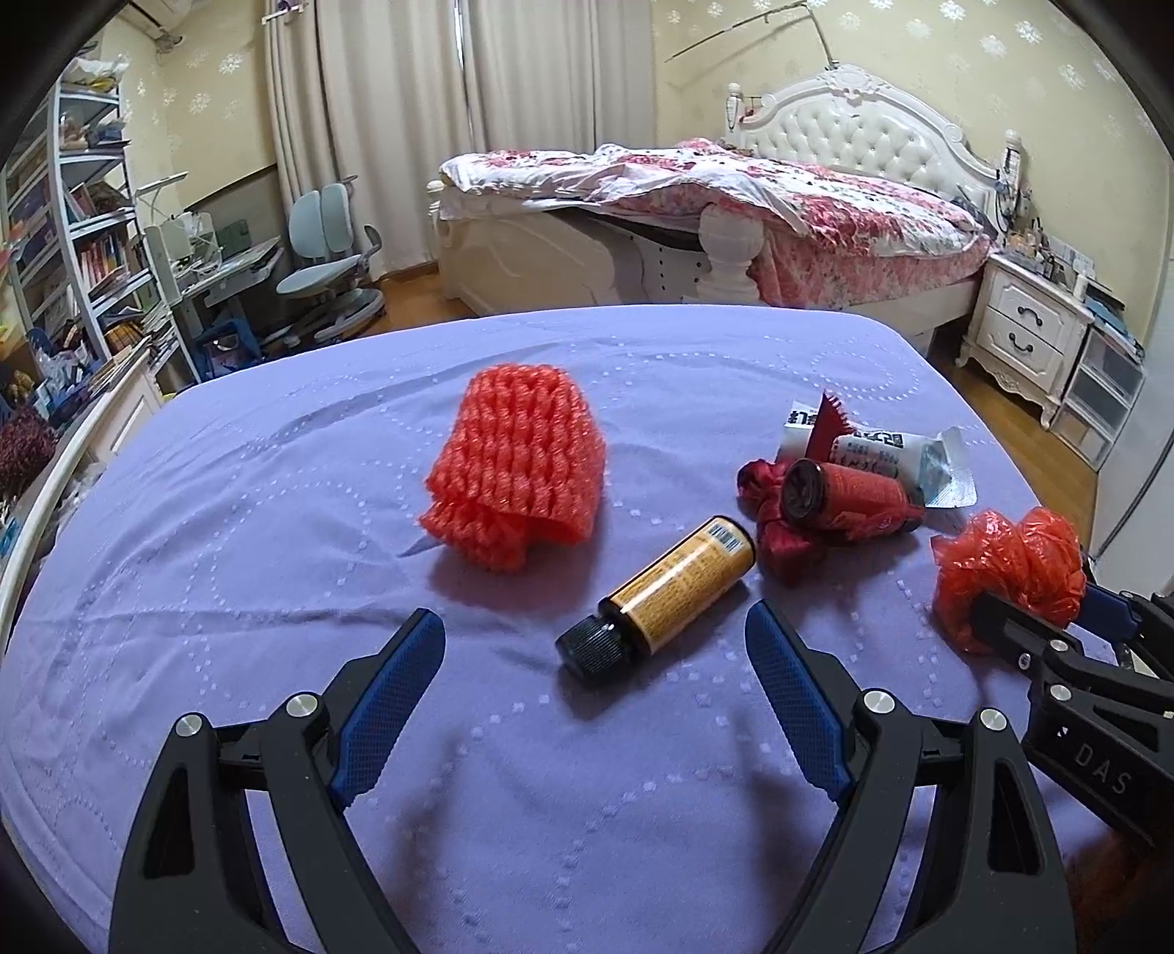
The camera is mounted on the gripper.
Operator: If the image were mirrored left-to-right, which side would the white wrapper be on relative to the black cap at (594, 649), right or left?
Robot: Left.
Operator: If a printer prints this photo starting from its bottom edge, which of the black cap at (594, 649) or the white wrapper gets printed first?
Robot: The black cap.
Operator: An arm moving in from the image's right side grabs the first object it reaches horizontally. Which is it, the white wrapper or the black cap at (594, 649)?
Robot: The white wrapper.
